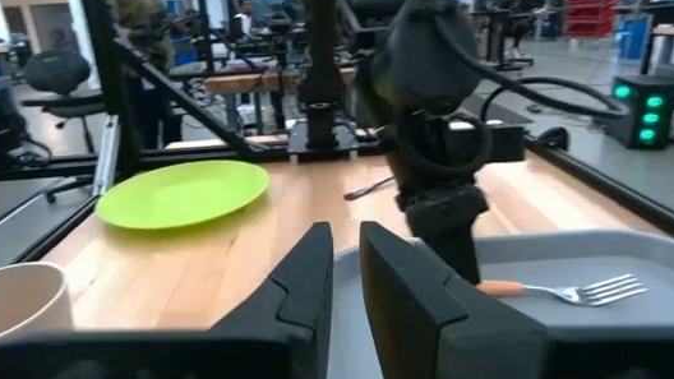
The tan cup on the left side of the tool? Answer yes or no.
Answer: yes
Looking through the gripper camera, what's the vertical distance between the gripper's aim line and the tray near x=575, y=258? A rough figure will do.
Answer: down 17 cm
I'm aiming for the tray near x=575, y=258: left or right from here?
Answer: right
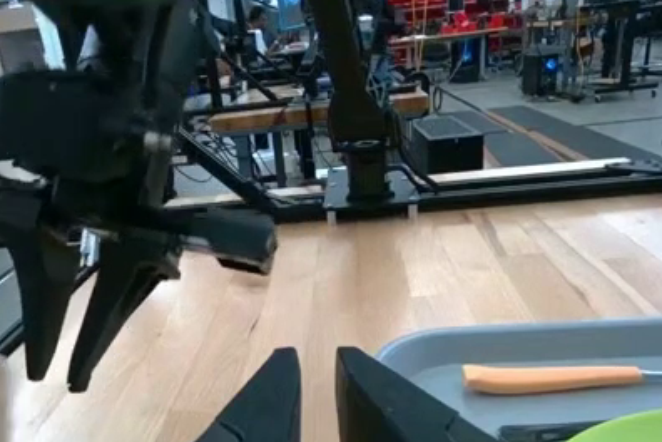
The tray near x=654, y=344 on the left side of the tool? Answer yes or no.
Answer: no
